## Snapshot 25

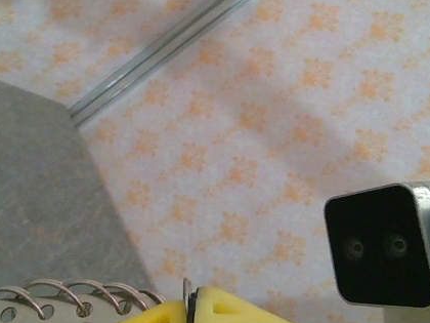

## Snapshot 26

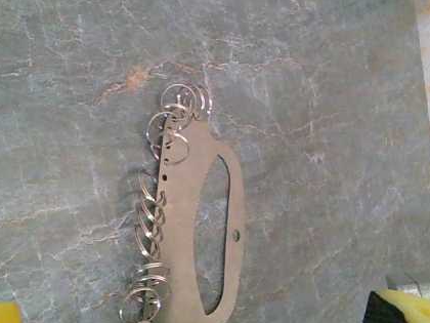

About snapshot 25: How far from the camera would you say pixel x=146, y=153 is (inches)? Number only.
29.0
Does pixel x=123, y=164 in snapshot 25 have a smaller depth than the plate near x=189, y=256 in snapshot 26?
no
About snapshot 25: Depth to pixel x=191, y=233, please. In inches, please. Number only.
27.3
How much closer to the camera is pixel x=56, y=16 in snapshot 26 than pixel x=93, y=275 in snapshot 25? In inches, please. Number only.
13.0
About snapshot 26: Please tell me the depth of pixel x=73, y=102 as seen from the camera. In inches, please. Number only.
8.1
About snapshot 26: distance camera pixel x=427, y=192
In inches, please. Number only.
23.4
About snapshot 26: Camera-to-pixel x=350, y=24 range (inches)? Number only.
18.8
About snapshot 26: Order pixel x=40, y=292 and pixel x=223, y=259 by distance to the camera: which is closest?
pixel x=40, y=292
